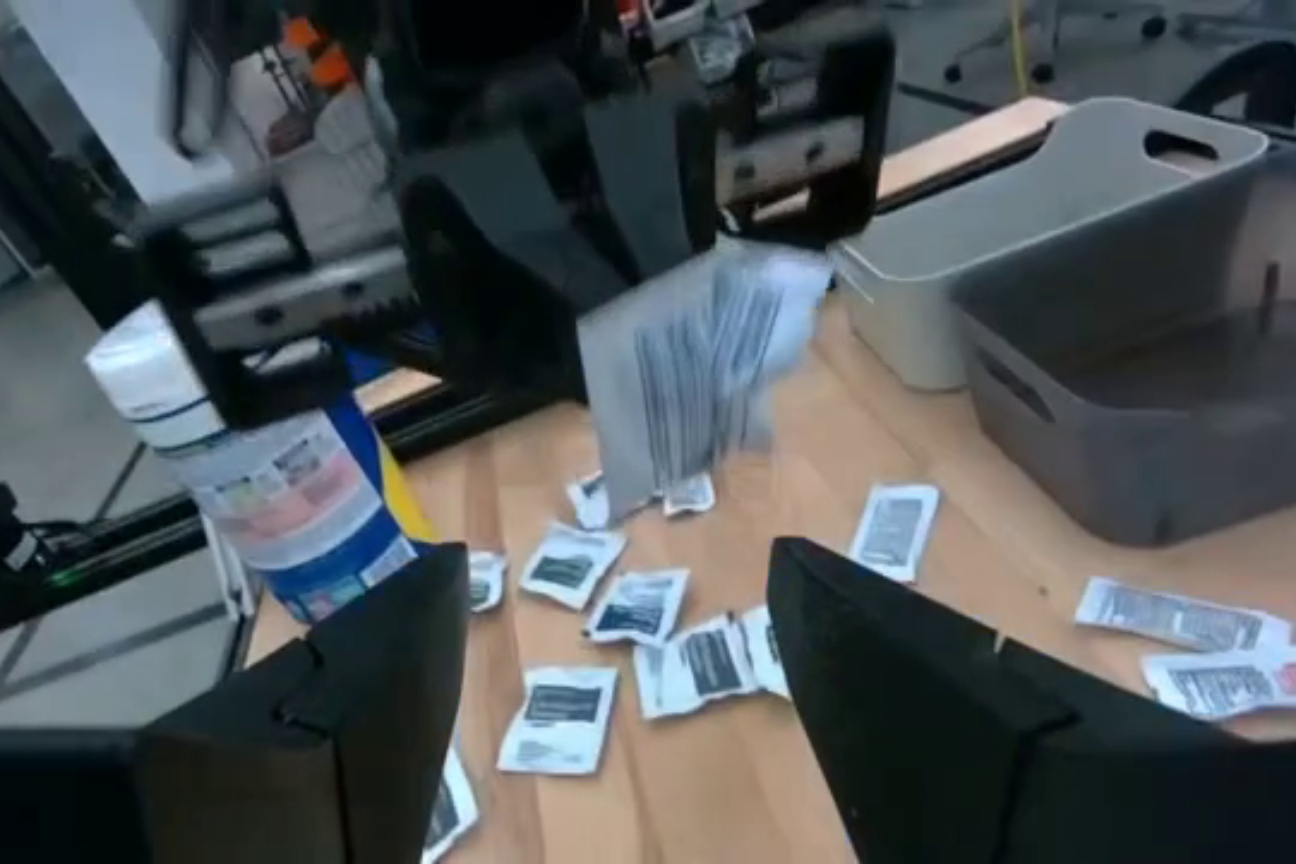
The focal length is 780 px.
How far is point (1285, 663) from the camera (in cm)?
27.0
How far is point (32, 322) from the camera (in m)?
5.101
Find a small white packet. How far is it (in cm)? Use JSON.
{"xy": [555, 735], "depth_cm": 36.0}
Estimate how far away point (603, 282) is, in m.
0.148
